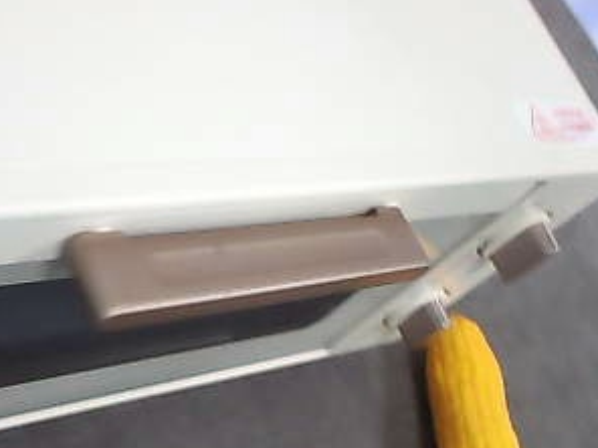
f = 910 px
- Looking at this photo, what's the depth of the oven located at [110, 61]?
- Looks like 28.5 centimetres.
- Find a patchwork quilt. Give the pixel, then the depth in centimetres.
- This image doesn't seem to have a patchwork quilt in it.
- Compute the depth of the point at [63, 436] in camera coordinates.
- Roughly 42.8 centimetres from the viewpoint.
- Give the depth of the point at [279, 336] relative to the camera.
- The camera is 44.2 centimetres from the point at [279, 336].
